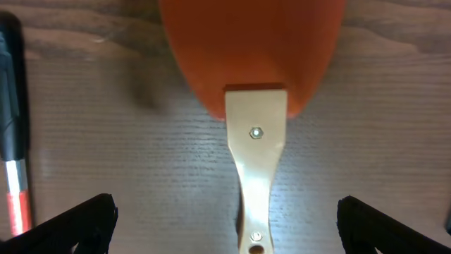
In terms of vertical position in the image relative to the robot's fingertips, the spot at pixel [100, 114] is further up.
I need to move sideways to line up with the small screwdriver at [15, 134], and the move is 13.1 centimetres left.
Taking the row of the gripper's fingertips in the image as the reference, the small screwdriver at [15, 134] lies above it.
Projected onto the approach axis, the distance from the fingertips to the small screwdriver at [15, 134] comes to 5.3 centimetres.
